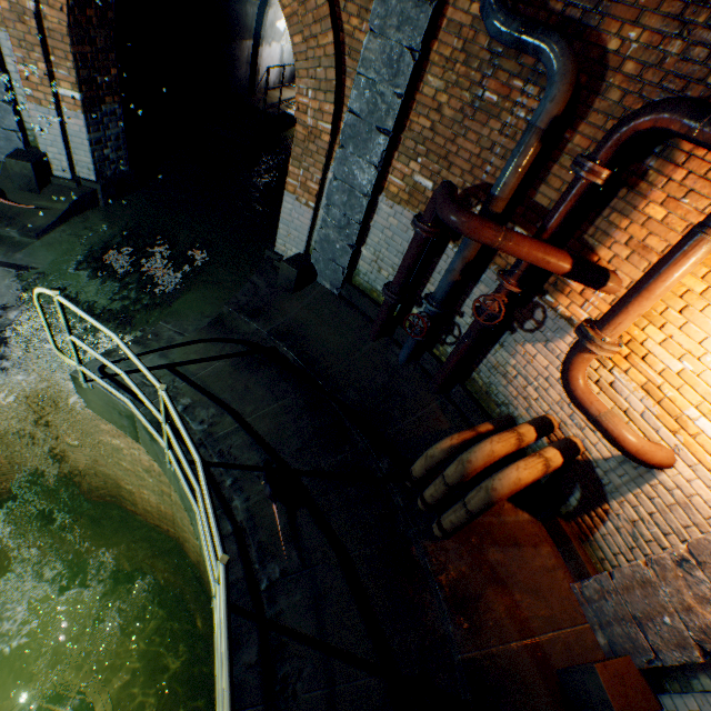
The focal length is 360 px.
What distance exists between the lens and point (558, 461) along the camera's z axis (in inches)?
134

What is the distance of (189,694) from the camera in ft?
32.7

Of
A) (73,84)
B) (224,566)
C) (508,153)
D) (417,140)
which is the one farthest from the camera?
(73,84)

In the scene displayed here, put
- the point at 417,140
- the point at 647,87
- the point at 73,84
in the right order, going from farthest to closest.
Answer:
the point at 73,84
the point at 417,140
the point at 647,87

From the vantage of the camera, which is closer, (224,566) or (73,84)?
(224,566)

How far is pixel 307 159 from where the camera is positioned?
5.03 metres

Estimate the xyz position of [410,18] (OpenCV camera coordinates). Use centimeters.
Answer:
(56, -343, 361)

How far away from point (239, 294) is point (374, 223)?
237 centimetres

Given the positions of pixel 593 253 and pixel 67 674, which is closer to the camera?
pixel 593 253

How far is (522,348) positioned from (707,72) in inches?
101

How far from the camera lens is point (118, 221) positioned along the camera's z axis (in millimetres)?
6273

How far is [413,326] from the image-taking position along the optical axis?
4.50 meters

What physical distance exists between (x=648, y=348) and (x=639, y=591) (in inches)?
81.5

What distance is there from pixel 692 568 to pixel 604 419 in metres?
1.19

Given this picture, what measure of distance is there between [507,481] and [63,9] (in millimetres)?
7767

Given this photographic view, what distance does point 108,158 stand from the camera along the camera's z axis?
20.3 ft

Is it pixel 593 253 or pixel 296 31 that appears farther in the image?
pixel 296 31

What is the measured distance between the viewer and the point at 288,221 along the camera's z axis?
590 cm

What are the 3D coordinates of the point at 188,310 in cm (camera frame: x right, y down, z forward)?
(-250, -67, 532)

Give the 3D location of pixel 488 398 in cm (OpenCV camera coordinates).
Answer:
(172, 56, 461)

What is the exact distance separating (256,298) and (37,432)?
421 cm

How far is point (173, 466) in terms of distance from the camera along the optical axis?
371 centimetres

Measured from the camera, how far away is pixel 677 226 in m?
2.84
